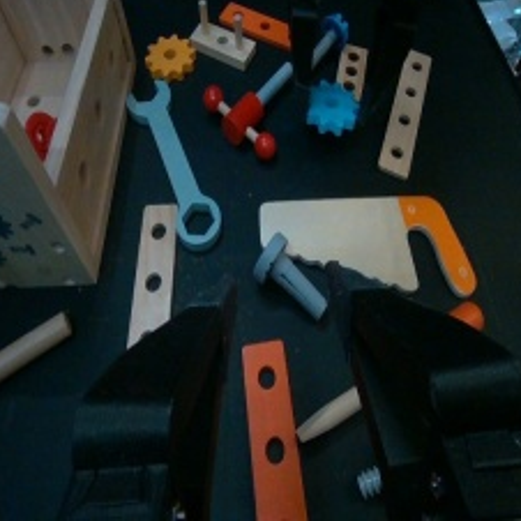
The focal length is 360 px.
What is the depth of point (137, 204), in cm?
31.9
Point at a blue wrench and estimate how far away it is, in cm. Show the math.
Location: (155, 114)
Edges: (150, 101), (209, 246)
Apparent size = √((209 - 150)² + (246 - 101)²) = 157 px
Actual size ≈ 14.4 cm
Depth = focal length × actual size / apparent size = 360 × 14.4 / 157 = 33.0 cm
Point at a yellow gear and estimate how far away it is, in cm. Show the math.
Location: (169, 58)
Edges: (148, 57), (194, 57)
Apparent size = 194 - 148 = 46 px
Actual size ≈ 5.0 cm
Depth = focal length × actual size / apparent size = 360 × 5.0 / 46 = 39.1 cm
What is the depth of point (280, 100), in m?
0.388
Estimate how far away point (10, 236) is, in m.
0.239
